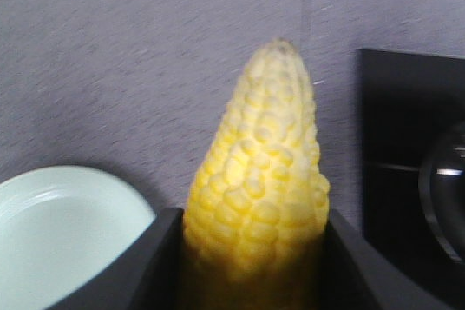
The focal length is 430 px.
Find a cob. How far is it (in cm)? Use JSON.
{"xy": [254, 222], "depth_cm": 9.4}
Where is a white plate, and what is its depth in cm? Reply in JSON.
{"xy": [52, 225], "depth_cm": 38.8}
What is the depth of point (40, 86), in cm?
47.2
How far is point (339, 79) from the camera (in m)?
0.474
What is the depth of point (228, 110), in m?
0.112
